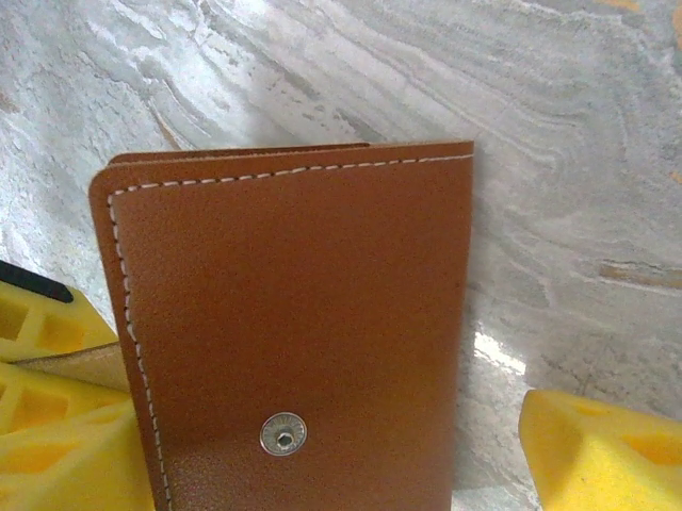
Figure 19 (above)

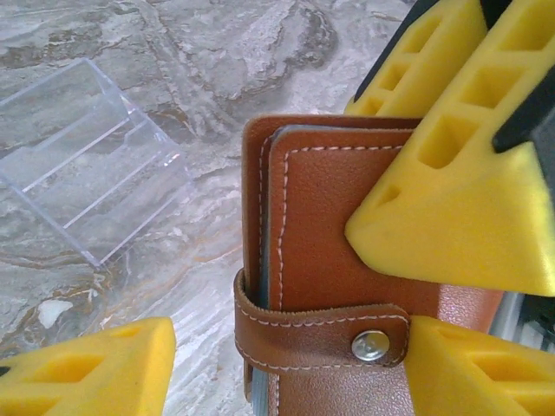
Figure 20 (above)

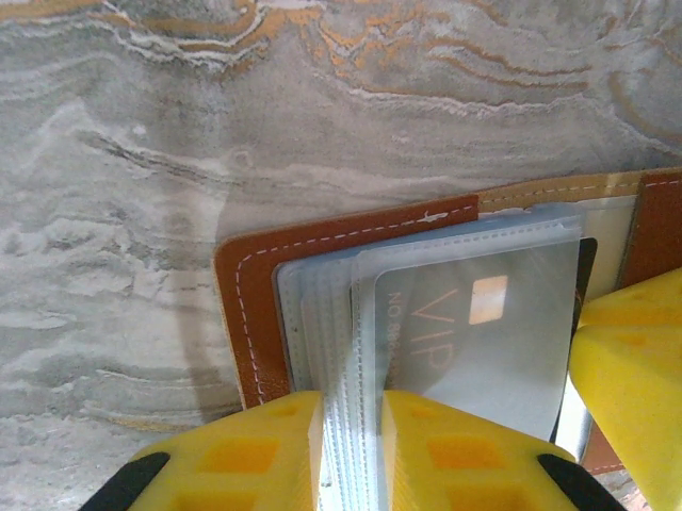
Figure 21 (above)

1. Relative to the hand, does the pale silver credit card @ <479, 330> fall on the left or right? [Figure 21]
Right!
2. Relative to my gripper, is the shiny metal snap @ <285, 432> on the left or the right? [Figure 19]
It's left for the shiny metal snap @ <285, 432>.
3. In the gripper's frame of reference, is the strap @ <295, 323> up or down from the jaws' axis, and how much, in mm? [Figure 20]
Moving 15 millimeters up aligns it.
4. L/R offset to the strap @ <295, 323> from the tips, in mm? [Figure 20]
Close to 2 millimeters to the right.
